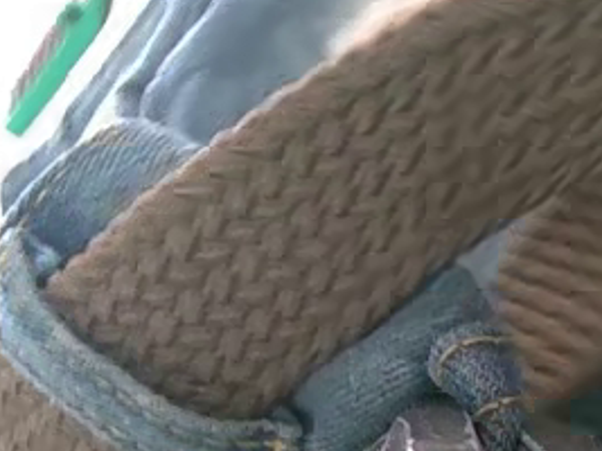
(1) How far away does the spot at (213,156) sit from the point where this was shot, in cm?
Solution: Approx. 10.0cm
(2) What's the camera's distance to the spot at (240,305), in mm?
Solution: Approx. 100mm
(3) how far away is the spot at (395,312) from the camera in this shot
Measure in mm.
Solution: Approx. 100mm
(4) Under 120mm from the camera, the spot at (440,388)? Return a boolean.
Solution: True
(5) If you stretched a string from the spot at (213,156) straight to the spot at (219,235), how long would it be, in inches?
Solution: Approx. 0.3in
